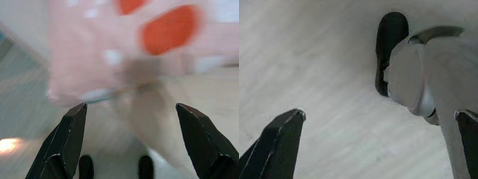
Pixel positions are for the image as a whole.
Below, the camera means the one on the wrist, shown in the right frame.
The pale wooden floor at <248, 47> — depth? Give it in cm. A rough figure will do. Approximately 57 centimetres.
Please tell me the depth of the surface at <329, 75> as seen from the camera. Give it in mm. 585 millimetres, roughly.
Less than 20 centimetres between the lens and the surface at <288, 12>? no
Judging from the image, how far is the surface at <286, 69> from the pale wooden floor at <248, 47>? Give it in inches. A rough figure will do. That's roughly 4 inches.
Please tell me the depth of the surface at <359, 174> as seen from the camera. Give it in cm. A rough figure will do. Its depth is about 66 centimetres.
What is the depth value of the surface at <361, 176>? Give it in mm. 665 millimetres, roughly.
